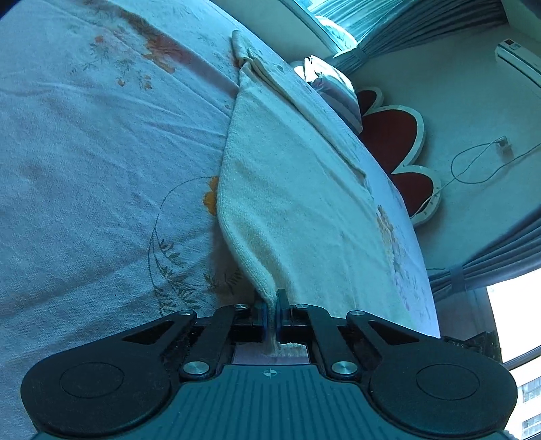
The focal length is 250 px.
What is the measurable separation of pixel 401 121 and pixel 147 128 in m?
1.925

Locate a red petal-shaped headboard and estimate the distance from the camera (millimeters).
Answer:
(392,135), 1605 millimeters

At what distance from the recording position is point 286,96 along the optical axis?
407mm

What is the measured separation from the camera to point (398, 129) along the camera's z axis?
5.174ft

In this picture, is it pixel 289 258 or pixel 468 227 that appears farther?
pixel 468 227

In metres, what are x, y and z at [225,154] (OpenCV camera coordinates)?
(-0.041, -0.071, 0.213)

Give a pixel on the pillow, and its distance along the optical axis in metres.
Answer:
(334, 91), 1.423 metres

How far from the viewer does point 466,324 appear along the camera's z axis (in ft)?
3.114

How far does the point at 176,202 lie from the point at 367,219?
0.381 meters

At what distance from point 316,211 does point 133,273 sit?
0.225 meters

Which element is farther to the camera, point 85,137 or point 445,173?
point 445,173

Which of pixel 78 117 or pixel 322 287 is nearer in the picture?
pixel 78 117

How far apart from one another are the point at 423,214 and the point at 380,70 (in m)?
1.518

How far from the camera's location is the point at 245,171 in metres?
0.223

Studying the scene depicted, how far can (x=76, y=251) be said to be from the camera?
0.321 feet

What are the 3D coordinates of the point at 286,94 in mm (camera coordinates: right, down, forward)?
(28, -252, 404)

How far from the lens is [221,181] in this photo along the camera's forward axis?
0.194m

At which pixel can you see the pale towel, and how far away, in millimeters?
[287,176], 280 millimeters

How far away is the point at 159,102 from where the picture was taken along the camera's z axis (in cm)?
17.9

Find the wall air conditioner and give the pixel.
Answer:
[517, 61]

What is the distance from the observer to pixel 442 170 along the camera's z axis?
1316 millimetres
